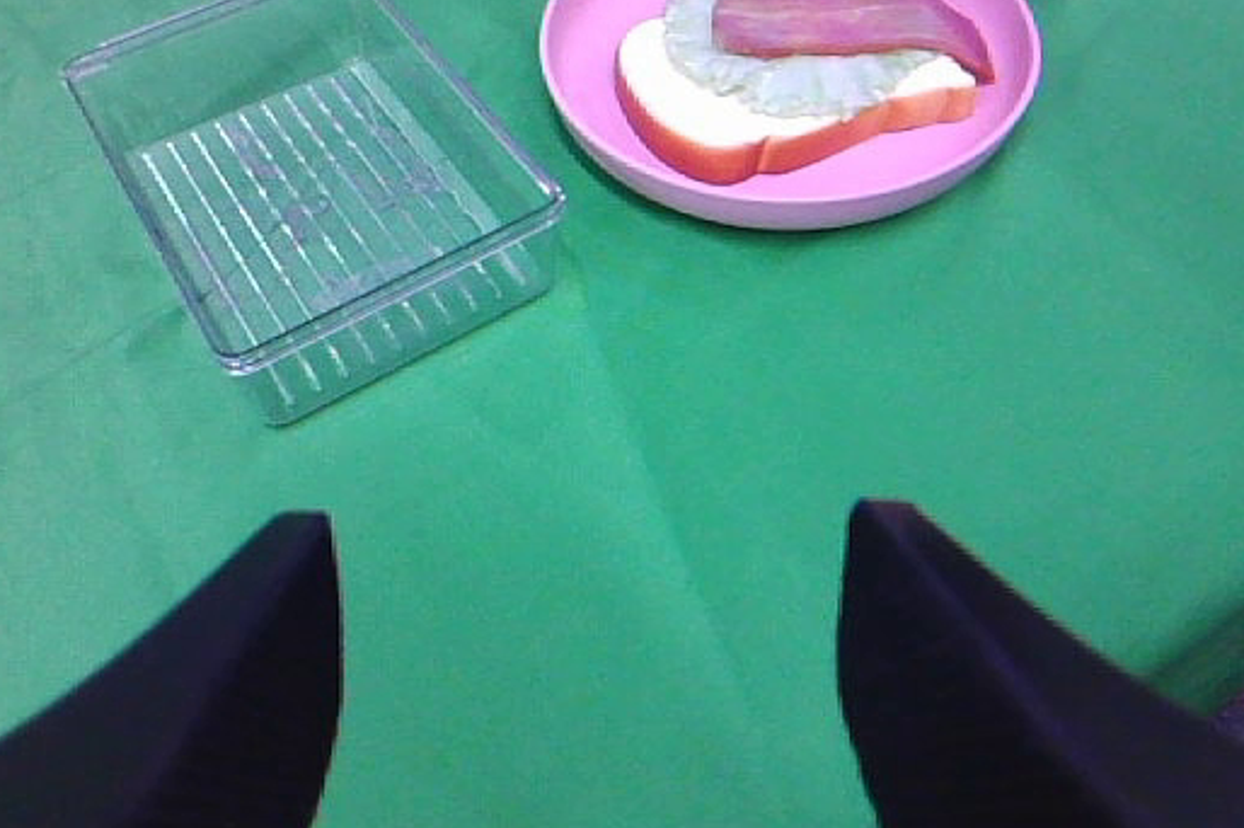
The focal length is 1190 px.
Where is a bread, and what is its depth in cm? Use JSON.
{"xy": [703, 134], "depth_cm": 48.7}
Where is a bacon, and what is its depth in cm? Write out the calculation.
Location: (865, 15)
Edge pixels: (715, 8), (982, 37)
Size in pixels = sqrt((982 - 715)^2 + (37 - 8)^2) = 269 px
Actual size: about 11.7 cm
Distance from the camera = focal length * actual size / size in pixels = 1190 * 11.7 / 269 = 51.8 cm
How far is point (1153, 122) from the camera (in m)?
0.51
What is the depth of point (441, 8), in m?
0.59
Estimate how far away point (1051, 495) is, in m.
0.40
